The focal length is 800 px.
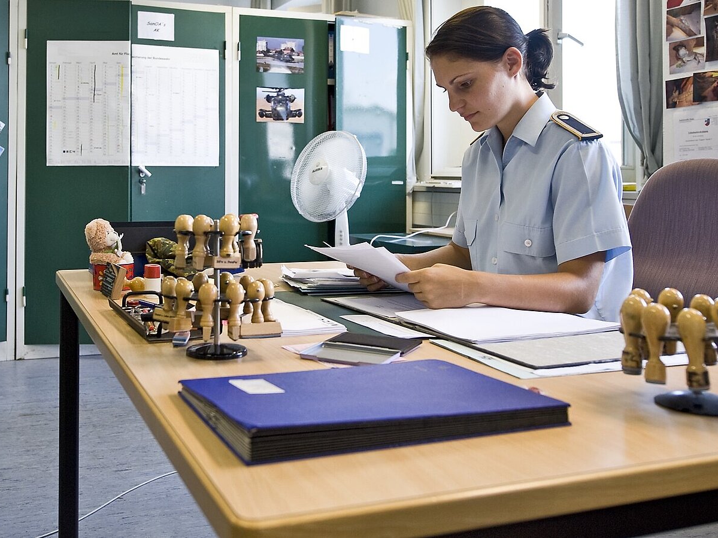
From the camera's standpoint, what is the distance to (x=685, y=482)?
23.8 inches

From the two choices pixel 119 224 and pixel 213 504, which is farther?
pixel 119 224

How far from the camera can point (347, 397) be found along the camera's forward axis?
2.34 feet

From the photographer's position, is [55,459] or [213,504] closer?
[213,504]

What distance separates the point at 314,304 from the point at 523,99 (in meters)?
0.67

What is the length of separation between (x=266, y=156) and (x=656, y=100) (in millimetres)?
2142

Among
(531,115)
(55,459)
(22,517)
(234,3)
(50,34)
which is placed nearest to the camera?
(531,115)

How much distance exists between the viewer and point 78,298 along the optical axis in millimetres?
1543

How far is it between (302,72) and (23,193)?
1.62 m

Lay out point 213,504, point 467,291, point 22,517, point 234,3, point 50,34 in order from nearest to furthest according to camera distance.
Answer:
point 213,504, point 467,291, point 22,517, point 50,34, point 234,3

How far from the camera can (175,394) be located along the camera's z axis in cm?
81

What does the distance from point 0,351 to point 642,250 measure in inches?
136

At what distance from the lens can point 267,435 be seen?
0.60 m

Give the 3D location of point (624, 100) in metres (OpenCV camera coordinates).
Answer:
(1.04, -0.66, 3.16)

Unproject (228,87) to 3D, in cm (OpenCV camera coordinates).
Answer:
(-71, -99, 433)

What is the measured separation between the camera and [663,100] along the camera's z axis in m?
2.92

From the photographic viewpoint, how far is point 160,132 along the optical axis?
4.19 metres

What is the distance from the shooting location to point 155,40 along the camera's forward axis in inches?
164

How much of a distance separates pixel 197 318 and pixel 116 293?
56cm

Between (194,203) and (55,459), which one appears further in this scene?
(194,203)

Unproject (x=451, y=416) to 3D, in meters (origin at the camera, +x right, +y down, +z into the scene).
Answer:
(0.08, 0.12, 0.66)

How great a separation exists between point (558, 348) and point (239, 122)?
11.7ft

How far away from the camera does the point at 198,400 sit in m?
0.74
